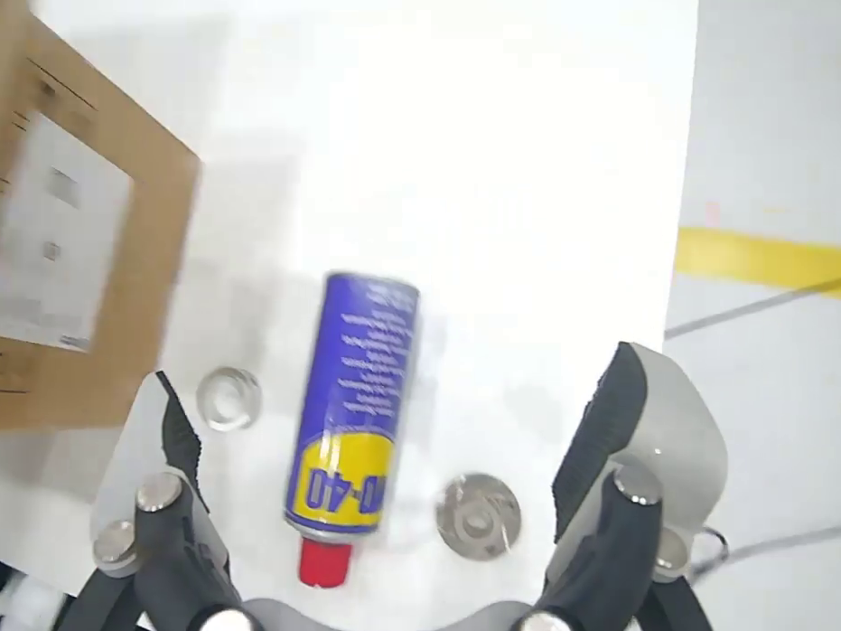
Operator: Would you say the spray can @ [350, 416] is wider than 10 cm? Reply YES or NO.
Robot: NO
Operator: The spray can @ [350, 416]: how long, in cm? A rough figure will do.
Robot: Approx. 19 cm
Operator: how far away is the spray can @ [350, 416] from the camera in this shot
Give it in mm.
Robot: Approx. 262 mm
